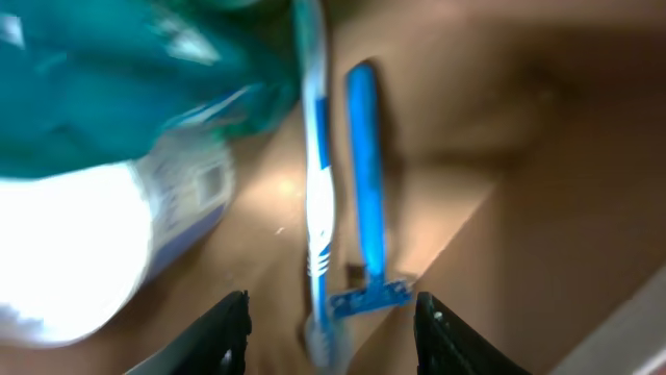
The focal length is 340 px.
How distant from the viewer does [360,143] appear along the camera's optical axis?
154 mm

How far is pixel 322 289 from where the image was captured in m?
0.179

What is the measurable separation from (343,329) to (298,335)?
0.092 ft

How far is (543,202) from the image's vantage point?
123 mm

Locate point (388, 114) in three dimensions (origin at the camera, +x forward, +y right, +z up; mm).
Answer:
(156, 26, 34)

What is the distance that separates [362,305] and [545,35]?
15.1 centimetres

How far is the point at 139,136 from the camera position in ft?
0.274

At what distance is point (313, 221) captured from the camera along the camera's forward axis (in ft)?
0.557

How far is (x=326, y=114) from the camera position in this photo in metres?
0.157

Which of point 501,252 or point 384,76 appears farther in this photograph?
point 384,76

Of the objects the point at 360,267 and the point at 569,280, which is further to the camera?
the point at 360,267

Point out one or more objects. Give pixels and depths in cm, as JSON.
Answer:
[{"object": "tan floor", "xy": [500, 116], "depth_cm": 15.0}, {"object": "blue razor", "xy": [364, 220], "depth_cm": 16.5}, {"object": "blurred teal-and-white bottle", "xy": [116, 198], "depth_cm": 9.6}, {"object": "blue-and-white toothbrush", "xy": [317, 198], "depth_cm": 16.5}]

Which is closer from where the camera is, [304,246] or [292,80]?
[292,80]

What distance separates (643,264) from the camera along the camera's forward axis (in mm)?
76

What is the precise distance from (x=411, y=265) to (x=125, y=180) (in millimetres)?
133

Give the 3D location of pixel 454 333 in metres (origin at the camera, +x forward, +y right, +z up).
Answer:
(0.068, 0.024, -0.029)

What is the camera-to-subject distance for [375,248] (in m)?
0.168

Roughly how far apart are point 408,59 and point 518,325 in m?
0.111
